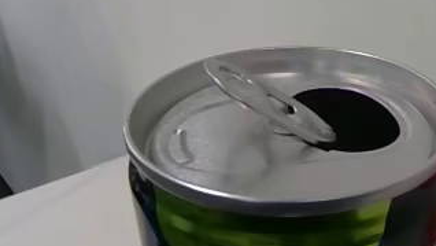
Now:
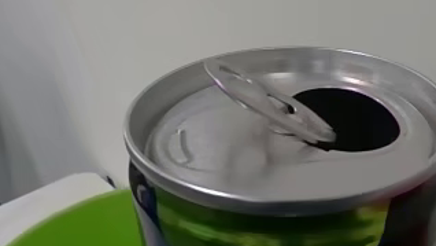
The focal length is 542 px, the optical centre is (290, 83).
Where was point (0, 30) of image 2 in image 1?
[64, 33]
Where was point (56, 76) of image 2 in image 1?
[120, 69]
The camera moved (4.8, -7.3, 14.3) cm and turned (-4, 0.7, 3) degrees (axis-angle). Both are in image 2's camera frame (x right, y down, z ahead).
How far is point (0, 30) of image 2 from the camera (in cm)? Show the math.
Match in image 1: (64, 33)
Lens distortion: small
Without the rotation = (64, 33) rotated by (4, -0.7, -3) degrees = (51, 6)
Parallax in x = 51 - 0 = 51 px
Pixels from centre = 51 - 290 = -239 px
Depth = (focal length * move right - pixels from centre * move ahead) / parallax = (542 * 4.8 - (-239) * 14.3) / 51 = (2601.6 - (-3417.7)) / 51 = 6019.3 / 51 = 118.0 cm
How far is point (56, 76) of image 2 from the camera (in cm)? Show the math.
Match in image 1: (120, 69)
Lens distortion: small
Without the rotation = (120, 69) rotated by (4, -0.7, -3) degrees = (111, 40)
Parallax in x = 111 - 56 = 55 px
Pixels from centre = 111 - 290 = -179 px
Depth = (focal length * move right - pixels from centre * move ahead) / parallax = (542 * 4.8 - (-179) * 14.3) / 55 = (2601.6 - (-2559.7)) / 55 = 5161.3 / 55 = 93.8 cm
